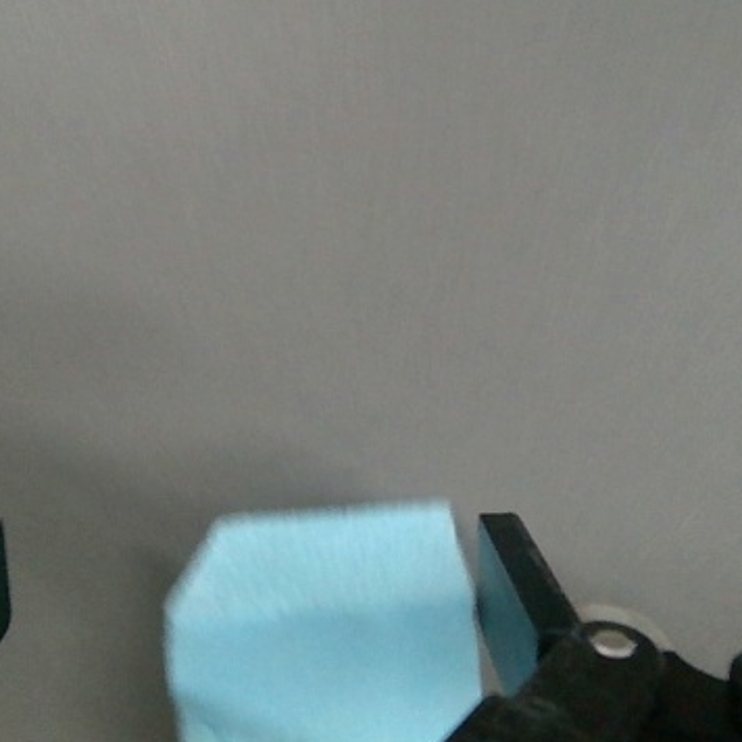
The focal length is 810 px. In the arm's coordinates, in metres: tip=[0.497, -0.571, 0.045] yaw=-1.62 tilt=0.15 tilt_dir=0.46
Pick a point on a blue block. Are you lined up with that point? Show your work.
Blue block: pixel (319, 628)
Spot straight below the gripper: (264, 524)
Gap right in the image ≈ 0.014 m
Gap up in the image ≈ -0.020 m
Image right, in the arm's axes = (cos(yaw), sin(yaw)) = (cos(-1.62), sin(-1.62)) = (-0.049, -0.999)
Image up, in the arm's axes = (-sin(yaw), cos(yaw)) = (0.999, -0.049)
Move = gap right * image right + gap up * image up = 0.014 * (-0.049, -0.999) + (-0.020) * (0.999, -0.049) = (-0.021, -0.013) m
Target = tip + move = (0.497, -0.571) + (-0.021, -0.013) = (0.476, -0.584) m
Distance to move = sqrt((-0.021)^2 + (-0.013)^2) = 0.025 m
Lined up (within 0.02 m)? 0.025 >= 0.02, so no
